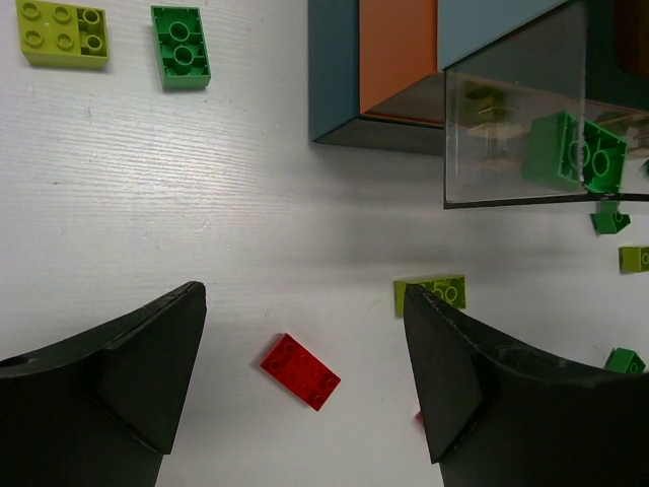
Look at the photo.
If the green brick at (184, 63) and the yellow-green lego at (62, 36) were swept leftward together in the camera's view, which of the yellow-green lego at (62, 36) or the green brick at (184, 63) would be at the back, liable to be bumped from behind?
the green brick
If this shot were printed on clear film and looked at from the front, would the green brick at (184, 63) appear on the left or right of the yellow-green lego at (62, 36)?
right
